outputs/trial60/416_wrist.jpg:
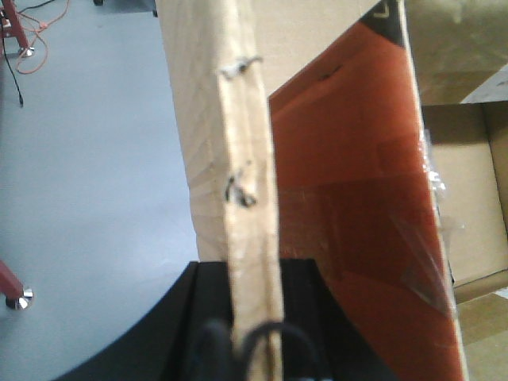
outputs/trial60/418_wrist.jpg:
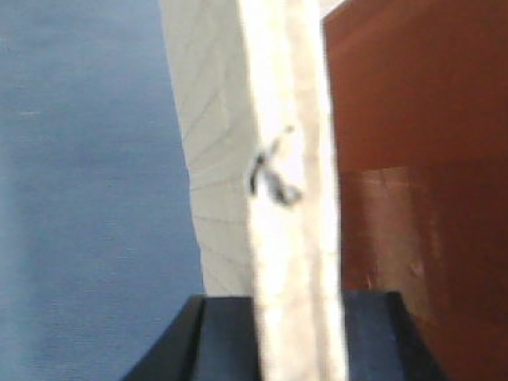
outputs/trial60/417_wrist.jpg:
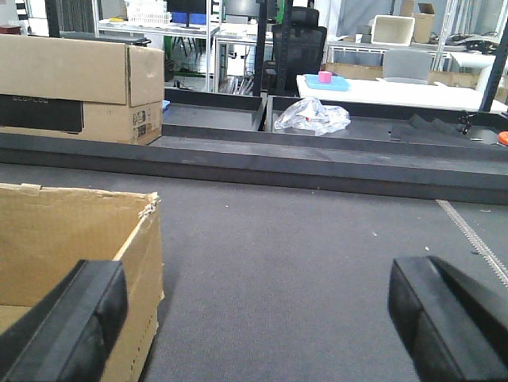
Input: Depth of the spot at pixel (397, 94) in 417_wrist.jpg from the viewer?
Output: Somewhere near 221 cm.
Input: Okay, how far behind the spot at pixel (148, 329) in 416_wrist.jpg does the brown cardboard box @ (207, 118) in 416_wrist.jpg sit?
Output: 4 cm farther.
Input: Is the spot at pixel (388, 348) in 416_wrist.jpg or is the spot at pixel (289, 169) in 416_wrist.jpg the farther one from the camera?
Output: The spot at pixel (289, 169) in 416_wrist.jpg is more distant.
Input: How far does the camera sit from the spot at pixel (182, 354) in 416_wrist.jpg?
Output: Roughly 8 cm from the viewpoint.
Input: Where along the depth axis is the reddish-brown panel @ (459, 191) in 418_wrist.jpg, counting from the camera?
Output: Close to 14 cm.
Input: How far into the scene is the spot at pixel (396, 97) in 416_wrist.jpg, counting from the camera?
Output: That's 15 cm.
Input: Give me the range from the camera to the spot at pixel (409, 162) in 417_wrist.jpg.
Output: It's roughly 113 cm from the lens.
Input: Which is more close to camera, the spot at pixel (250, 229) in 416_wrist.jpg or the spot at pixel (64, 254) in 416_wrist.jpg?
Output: Looks like the spot at pixel (250, 229) in 416_wrist.jpg.
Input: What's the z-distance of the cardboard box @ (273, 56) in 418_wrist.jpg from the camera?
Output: The depth is 8 cm.
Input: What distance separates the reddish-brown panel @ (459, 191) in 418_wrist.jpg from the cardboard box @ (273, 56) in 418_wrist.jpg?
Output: The distance is about 8 cm.
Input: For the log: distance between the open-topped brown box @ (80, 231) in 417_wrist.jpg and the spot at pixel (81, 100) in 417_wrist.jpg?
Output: I get 52 cm.
